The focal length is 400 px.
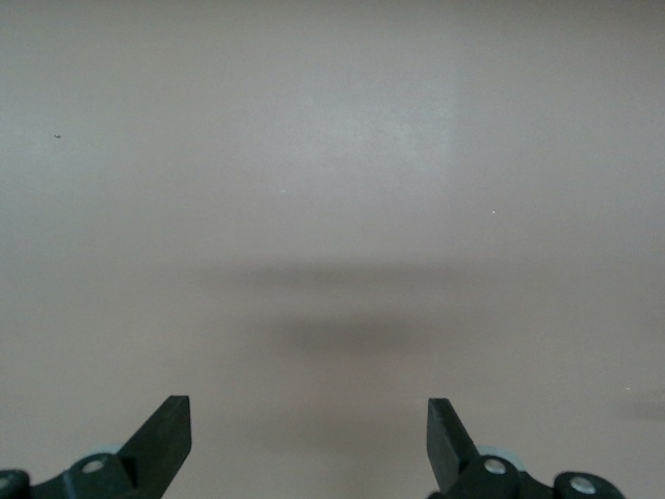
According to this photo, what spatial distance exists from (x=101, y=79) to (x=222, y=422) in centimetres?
50.6

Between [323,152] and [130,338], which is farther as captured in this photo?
[130,338]

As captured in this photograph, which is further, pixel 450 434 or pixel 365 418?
pixel 365 418

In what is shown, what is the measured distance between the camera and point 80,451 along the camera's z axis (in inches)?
24.27

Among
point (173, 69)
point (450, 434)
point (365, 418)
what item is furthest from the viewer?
point (365, 418)

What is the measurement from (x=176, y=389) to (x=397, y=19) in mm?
589

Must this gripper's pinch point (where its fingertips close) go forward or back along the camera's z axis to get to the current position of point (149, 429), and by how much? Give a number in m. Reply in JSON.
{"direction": "back", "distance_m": 0.040}

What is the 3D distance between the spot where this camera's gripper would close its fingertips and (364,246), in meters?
0.39

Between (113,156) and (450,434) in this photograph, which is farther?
(113,156)

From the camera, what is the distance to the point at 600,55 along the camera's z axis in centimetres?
48.8

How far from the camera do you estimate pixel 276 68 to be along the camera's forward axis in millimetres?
513

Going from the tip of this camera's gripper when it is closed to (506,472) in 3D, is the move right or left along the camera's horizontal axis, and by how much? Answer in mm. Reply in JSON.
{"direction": "right", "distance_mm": 53}

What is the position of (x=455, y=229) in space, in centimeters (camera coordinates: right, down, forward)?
(15.8, -3.3, 53.1)

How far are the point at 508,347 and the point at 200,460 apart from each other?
0.48 meters

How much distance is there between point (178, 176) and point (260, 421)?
36.9cm

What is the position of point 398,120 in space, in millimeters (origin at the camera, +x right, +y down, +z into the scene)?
(80, -171, 514)

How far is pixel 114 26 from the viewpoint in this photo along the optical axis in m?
0.52

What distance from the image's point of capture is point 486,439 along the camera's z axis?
0.57 m

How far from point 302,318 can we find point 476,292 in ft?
0.79

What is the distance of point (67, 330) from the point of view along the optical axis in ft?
1.93

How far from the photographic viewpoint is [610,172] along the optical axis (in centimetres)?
50.8

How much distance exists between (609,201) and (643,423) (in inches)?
12.46

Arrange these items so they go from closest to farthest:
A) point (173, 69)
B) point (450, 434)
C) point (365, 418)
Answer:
1. point (450, 434)
2. point (173, 69)
3. point (365, 418)

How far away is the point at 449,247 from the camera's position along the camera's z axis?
0.54 m

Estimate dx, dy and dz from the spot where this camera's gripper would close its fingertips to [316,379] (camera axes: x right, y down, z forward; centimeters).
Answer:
(-1.7, 11.8, 41.2)

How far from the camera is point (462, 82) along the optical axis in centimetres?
50.2

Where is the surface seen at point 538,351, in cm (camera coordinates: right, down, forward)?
(27.9, 13.4, 55.0)
